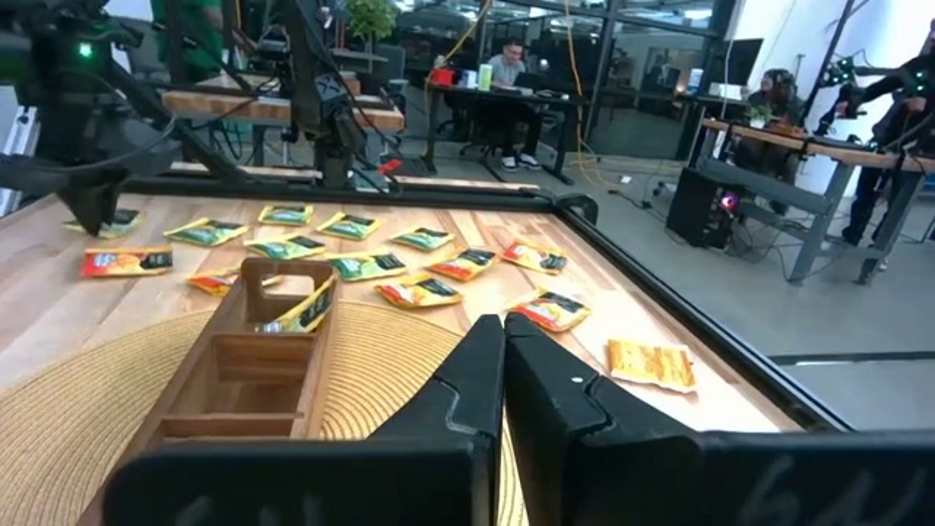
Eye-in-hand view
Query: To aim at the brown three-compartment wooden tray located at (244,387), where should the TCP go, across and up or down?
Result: left: 161 mm; down: 136 mm
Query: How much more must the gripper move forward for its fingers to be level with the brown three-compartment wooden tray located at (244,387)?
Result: 175 mm
